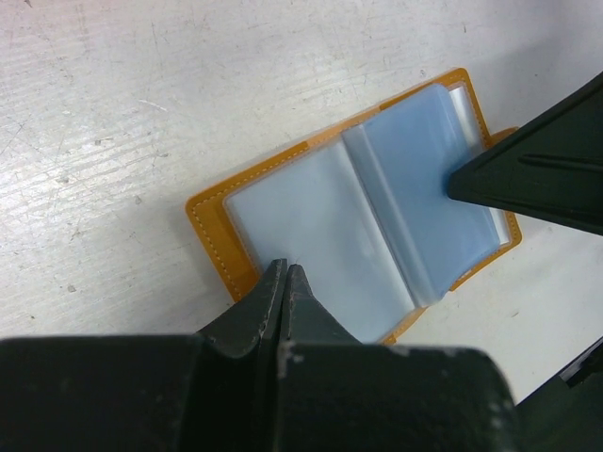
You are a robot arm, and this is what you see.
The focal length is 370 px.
| depth diff the point at (578, 337) - the point at (382, 267) | 7.3 cm |
| depth diff the point at (463, 116) - the point at (21, 91) | 6.5 cm |
| depth diff the point at (357, 302) - the point at (177, 23) | 2.7 cm |
| true distance the point at (112, 158) to the point at (382, 267) | 12.2 cm |
| the point at (112, 158) z-depth | 13.6 cm |
